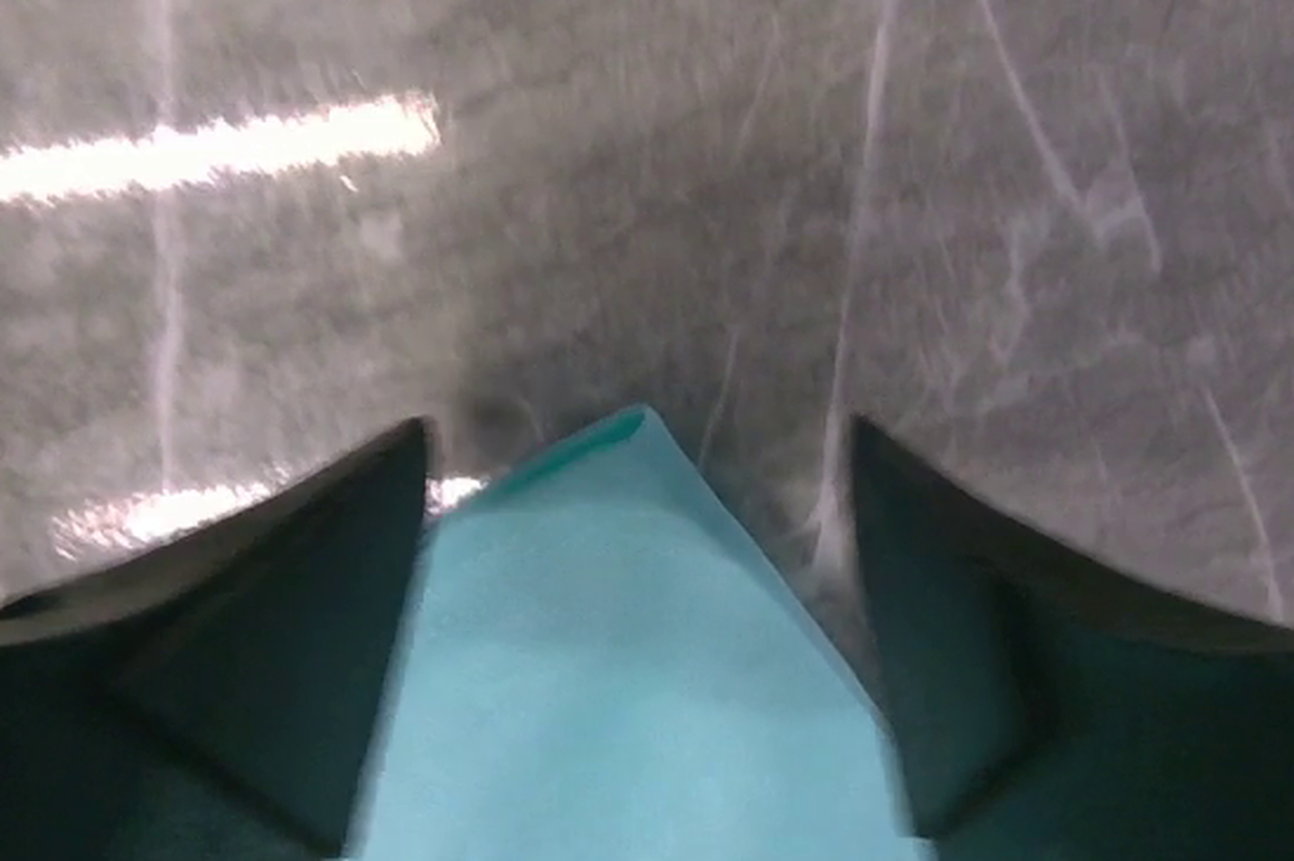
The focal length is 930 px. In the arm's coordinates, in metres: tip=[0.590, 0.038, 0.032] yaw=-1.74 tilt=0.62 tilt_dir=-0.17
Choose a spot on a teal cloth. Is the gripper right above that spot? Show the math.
Teal cloth: pixel (627, 716)
Going straight down, the gripper lands at: (638, 414)
Error right in the image ≈ -0.003 m
Error up in the image ≈ -0.063 m
Image right, in the arm's axes = (cos(yaw), sin(yaw)) = (cos(-1.74), sin(-1.74)) = (-0.168, -0.986)
Image up, in the arm's axes = (-sin(yaw), cos(yaw)) = (0.986, -0.168)
Move = error right × image right + error up × image up = -0.003 × (-0.168, -0.986) + (-0.063) × (0.986, -0.168) = (-0.062, 0.014) m
Target = tip + move = (0.590, 0.038) + (-0.062, 0.014) = (0.528, 0.052) m
Length of the move = √((-0.062)² + 0.014²) = 0.064 m
Lined up (within 0.02 m)? 0.064 ≥ 0.02, so no
